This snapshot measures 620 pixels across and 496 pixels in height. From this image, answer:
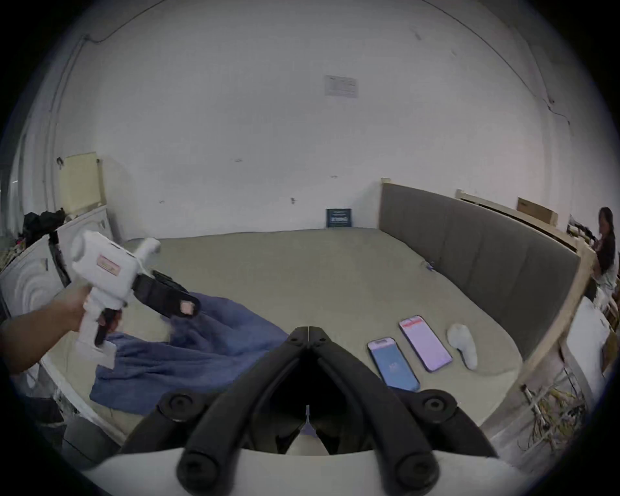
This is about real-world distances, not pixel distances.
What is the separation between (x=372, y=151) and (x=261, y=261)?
99.8 centimetres

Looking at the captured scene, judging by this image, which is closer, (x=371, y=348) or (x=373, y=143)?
(x=371, y=348)

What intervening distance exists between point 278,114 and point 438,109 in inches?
49.58

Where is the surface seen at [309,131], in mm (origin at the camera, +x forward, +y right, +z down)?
(1001, -2, -723)

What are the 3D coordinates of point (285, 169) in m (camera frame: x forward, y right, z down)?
(1.080, -0.152, -0.490)

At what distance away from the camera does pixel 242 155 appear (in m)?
1.01

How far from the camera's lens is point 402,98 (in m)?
0.93

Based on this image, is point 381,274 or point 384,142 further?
point 384,142

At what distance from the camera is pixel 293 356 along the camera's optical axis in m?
0.08

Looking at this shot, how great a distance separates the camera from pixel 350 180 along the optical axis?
115.1 centimetres

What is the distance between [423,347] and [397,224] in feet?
2.35

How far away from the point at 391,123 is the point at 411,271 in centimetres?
104.9

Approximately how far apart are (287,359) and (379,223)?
48.21 inches

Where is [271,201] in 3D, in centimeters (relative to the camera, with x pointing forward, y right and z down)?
(114.6, -24.6, -30.1)

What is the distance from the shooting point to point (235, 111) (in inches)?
34.81

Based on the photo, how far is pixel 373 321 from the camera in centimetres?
44.7

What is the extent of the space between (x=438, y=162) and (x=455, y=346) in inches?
55.29

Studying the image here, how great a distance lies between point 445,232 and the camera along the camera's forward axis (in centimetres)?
57.5

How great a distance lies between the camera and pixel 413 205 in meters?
0.78

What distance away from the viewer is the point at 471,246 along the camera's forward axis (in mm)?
451

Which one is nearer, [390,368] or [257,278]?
[390,368]

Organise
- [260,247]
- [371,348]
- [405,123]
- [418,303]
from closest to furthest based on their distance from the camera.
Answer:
[371,348], [418,303], [260,247], [405,123]

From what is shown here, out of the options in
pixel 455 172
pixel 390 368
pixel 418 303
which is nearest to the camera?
pixel 390 368
